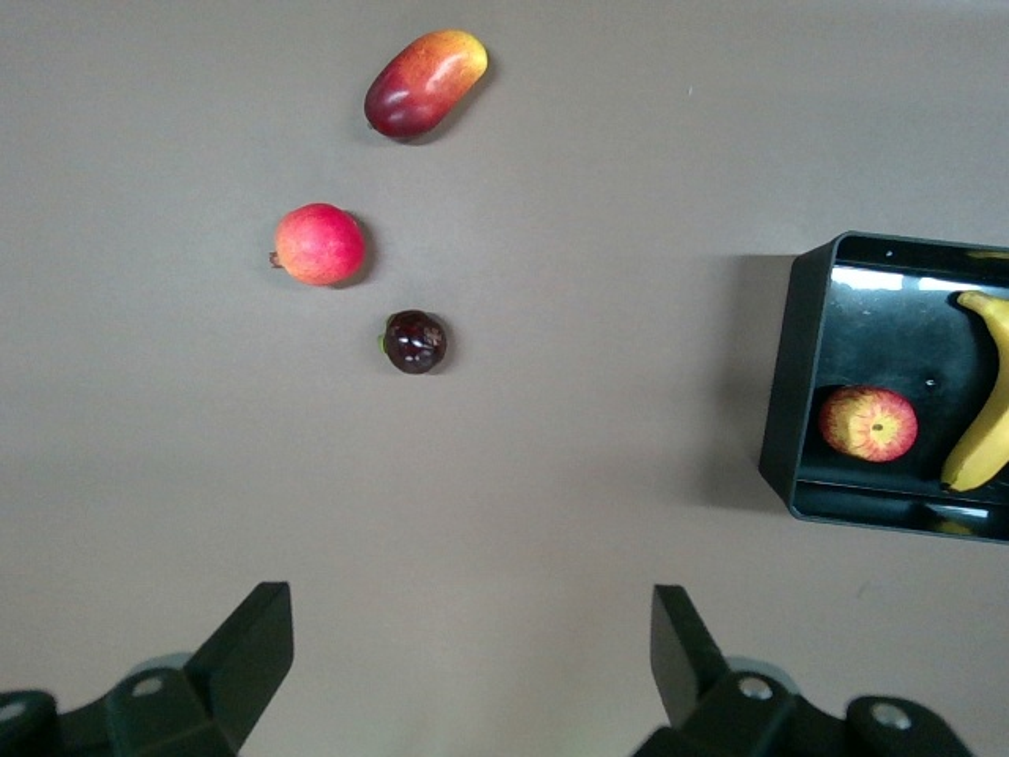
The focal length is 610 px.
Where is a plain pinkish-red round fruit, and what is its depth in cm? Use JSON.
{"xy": [320, 240], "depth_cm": 54.2}
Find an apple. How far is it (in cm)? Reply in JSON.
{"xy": [867, 421], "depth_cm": 53.7}
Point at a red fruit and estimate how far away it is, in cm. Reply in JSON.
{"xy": [429, 78], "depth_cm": 53.1}
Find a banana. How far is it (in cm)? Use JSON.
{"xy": [979, 456], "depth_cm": 56.5}
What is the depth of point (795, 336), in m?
0.551
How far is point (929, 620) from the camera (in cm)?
62.6
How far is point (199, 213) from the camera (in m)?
0.610
